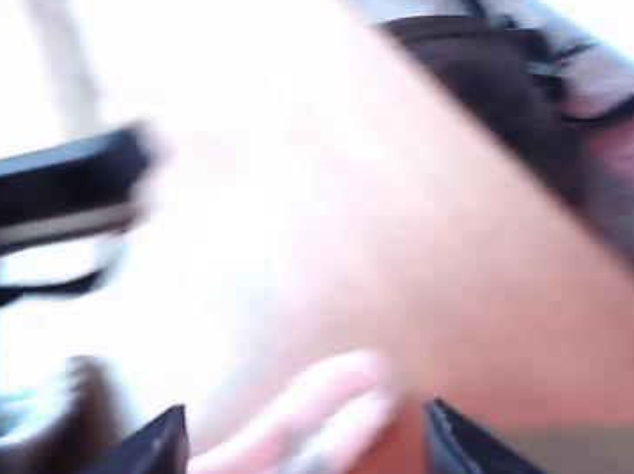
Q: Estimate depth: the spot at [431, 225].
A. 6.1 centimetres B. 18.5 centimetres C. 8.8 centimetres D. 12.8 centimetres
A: B
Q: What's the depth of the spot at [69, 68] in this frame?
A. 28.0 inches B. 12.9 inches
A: B
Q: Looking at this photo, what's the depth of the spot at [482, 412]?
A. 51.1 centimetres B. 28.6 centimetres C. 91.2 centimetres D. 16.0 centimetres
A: D
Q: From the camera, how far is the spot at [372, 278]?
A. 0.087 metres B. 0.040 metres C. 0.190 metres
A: C
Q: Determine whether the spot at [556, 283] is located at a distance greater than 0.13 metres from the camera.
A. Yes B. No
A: A
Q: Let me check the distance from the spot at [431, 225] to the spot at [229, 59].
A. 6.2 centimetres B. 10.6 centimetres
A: B
